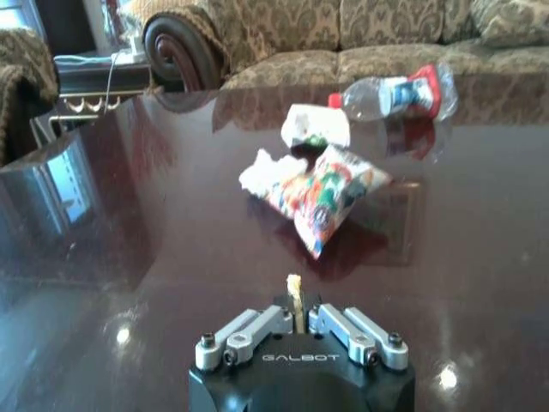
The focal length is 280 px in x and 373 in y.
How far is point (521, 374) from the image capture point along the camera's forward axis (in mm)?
189

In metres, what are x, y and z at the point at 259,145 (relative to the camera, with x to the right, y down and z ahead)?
(-0.033, -0.089, 0.508)

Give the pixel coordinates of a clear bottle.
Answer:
[395,95]

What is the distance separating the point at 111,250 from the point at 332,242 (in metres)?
0.255

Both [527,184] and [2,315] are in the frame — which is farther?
[527,184]

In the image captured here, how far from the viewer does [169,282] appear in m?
0.279

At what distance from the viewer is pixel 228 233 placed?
0.330 m

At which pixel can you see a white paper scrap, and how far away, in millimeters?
[316, 127], 446 millimeters

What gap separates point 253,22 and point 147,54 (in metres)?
0.559

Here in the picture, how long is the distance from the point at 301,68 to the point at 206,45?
1.436 ft

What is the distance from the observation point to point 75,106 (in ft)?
5.104

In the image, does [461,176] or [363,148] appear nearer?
[461,176]

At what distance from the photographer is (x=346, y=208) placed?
11.11 inches

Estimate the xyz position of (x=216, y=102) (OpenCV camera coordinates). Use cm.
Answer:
(-16.5, -21.8, 75.0)

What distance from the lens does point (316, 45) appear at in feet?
5.440

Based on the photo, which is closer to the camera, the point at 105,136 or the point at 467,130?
the point at 467,130

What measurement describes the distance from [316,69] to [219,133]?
2.640ft

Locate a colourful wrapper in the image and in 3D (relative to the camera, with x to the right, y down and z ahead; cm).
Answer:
(330, 193), at (5.3, -1.3, 27.9)

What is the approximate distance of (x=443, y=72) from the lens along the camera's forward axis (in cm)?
49.2

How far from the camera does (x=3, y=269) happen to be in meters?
0.316
